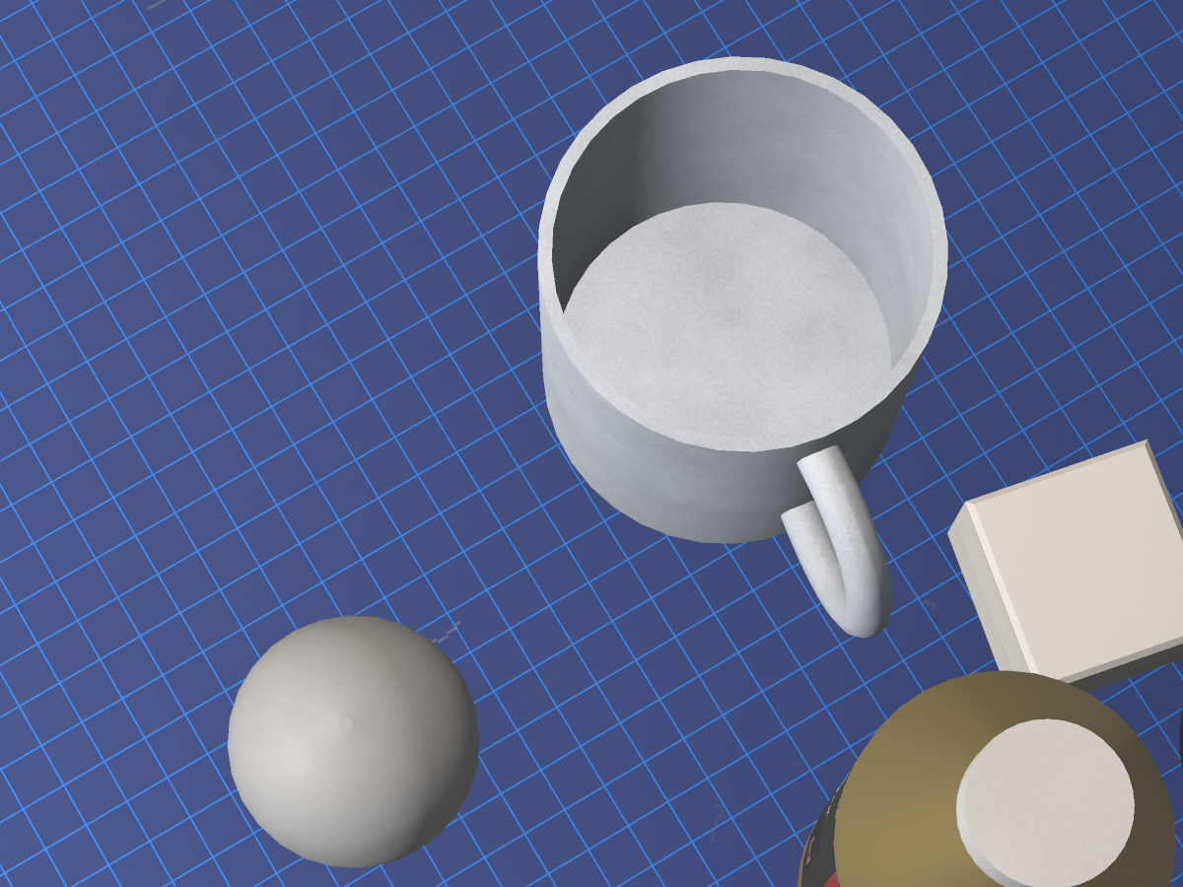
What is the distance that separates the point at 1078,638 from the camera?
28.64 inches

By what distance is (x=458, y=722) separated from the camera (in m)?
0.720

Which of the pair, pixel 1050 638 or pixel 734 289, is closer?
pixel 1050 638

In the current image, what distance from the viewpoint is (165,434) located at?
778mm

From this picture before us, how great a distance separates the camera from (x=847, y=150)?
28.32 inches

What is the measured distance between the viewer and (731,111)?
0.720m

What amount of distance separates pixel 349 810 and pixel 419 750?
0.020 metres

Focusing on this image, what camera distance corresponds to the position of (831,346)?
0.779 metres

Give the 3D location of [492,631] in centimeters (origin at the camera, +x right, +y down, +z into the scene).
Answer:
(-2.3, 4.4, 76.8)

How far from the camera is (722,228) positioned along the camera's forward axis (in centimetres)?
78.6

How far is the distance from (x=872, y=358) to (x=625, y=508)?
7.0 cm

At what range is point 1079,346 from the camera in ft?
2.571

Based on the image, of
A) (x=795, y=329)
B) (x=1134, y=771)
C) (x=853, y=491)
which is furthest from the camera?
(x=795, y=329)

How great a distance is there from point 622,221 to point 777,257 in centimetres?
4.0

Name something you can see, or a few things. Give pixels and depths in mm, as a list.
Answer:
- mug (741, 310): 781 mm
- block (1078, 570): 731 mm

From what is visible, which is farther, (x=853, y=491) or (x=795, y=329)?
(x=795, y=329)

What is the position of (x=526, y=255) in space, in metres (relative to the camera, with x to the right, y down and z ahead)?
(-0.016, -0.046, 0.788)

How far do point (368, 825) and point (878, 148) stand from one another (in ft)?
0.606
